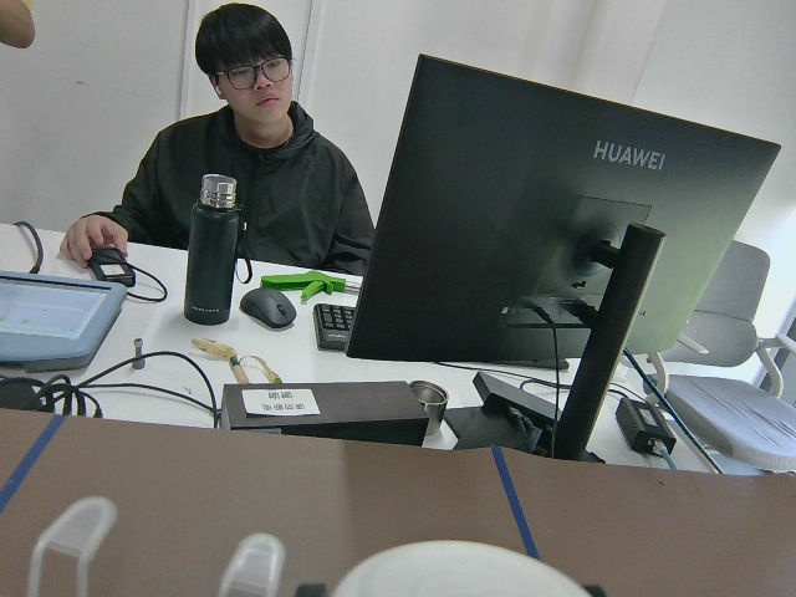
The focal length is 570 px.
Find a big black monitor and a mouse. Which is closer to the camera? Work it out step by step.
Big black monitor: at (515, 173), depth ~ 57.8 cm
Mouse: at (266, 305), depth ~ 94.5 cm
Compare the depths: 57.8 < 94.5
Closer: big black monitor
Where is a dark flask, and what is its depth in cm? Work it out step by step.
Location: (214, 217)
Opposite edges: (206, 324), (218, 175)
Apparent size = sqrt((218 - 206)**2 + (324 - 175)**2) = 149 px
Real size ~ 23.0 cm
Distance from the camera = focal length * real size / apparent size = 570 * 23.0 / 149 = 88.0 cm
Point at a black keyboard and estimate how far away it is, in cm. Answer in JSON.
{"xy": [332, 317], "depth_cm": 97.4}
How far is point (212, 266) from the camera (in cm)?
86.2
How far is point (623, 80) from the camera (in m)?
1.764
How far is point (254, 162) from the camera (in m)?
1.280
